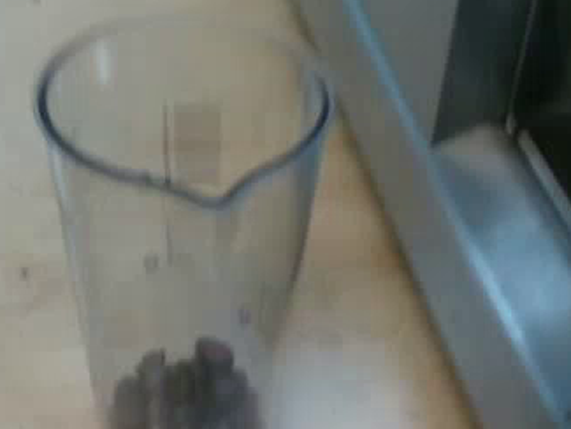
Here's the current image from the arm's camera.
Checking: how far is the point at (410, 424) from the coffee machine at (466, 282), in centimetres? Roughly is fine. approximately 4 cm
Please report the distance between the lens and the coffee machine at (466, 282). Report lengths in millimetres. approximately 255 mm
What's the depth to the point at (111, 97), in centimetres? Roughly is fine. approximately 21 cm
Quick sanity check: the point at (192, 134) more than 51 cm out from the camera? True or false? false
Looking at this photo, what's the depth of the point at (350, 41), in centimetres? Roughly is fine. approximately 34 cm
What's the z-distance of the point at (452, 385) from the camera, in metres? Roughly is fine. approximately 0.28 m
